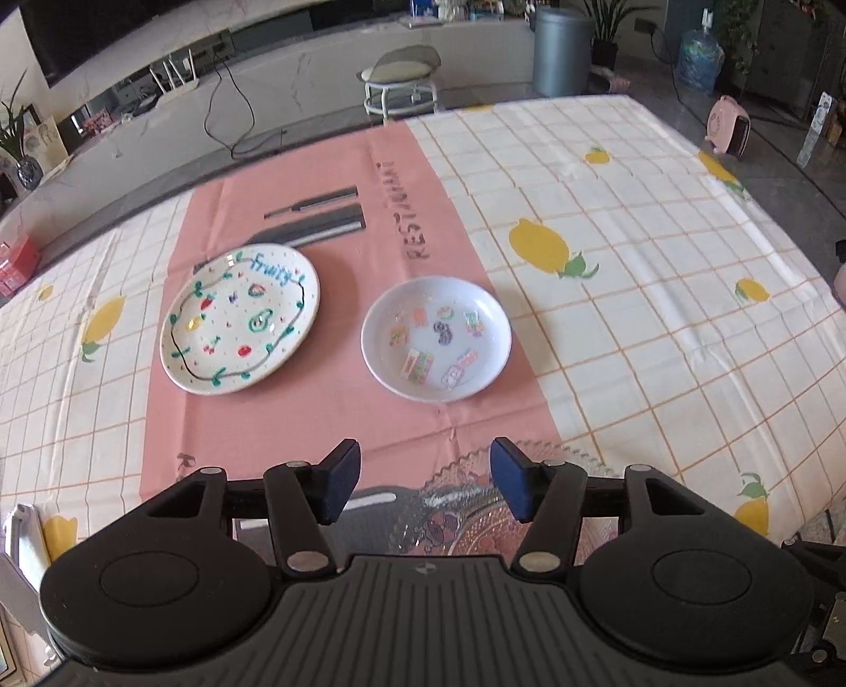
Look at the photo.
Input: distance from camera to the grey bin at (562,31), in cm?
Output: The depth is 106cm.
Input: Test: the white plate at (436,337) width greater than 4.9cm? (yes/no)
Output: Yes
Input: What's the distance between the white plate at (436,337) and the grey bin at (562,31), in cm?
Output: 154cm or so.
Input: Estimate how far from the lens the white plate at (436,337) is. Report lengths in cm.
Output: Somewhere near 27cm.
